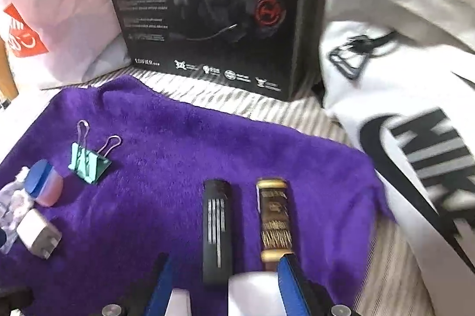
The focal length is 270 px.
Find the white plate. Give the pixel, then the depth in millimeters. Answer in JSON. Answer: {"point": null, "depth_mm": null}
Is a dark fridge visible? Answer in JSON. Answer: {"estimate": false}
